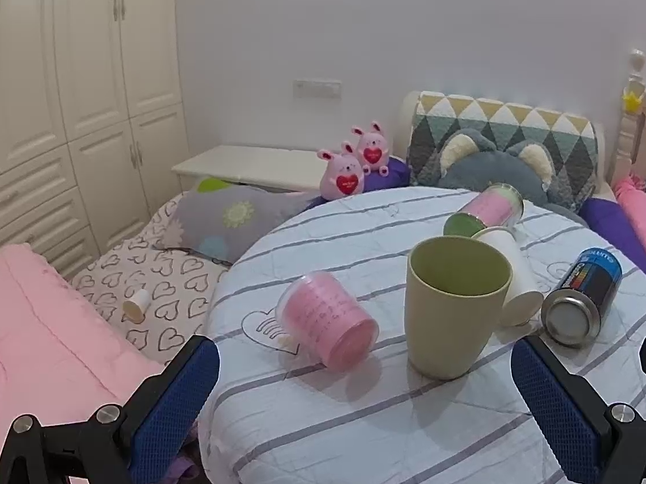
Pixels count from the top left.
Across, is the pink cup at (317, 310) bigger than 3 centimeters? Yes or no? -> Yes
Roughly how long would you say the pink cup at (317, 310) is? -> 8.5 centimeters
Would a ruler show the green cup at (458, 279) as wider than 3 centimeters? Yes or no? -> Yes
